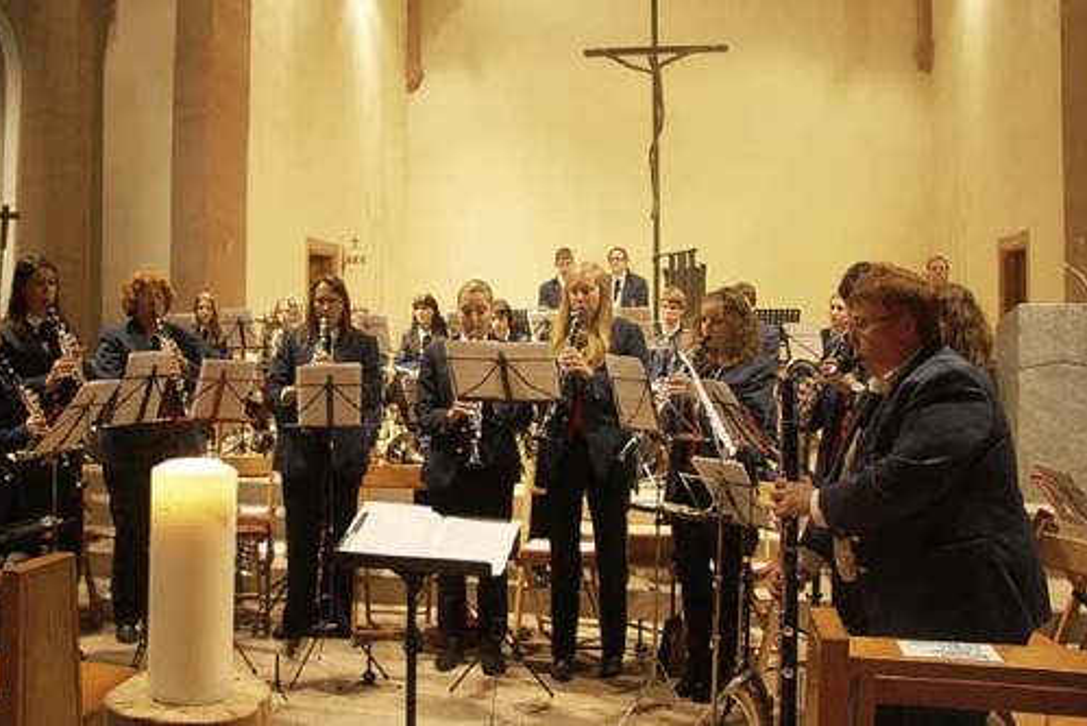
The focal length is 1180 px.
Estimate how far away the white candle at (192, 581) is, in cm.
176.7
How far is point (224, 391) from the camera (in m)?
5.488
